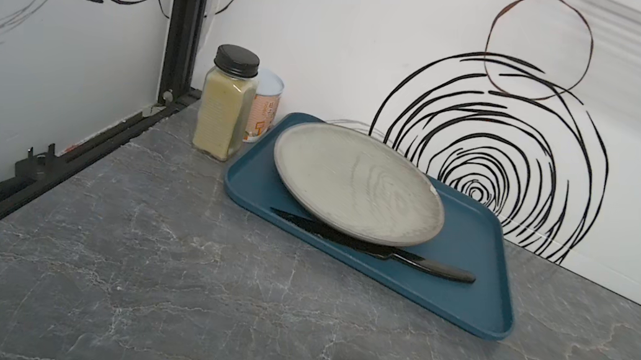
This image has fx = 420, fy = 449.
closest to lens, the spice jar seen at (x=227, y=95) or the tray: spice jar
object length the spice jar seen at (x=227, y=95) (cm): 11
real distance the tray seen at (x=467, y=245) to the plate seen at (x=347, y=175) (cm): 16
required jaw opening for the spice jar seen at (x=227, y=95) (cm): 5
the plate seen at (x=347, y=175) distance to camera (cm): 49
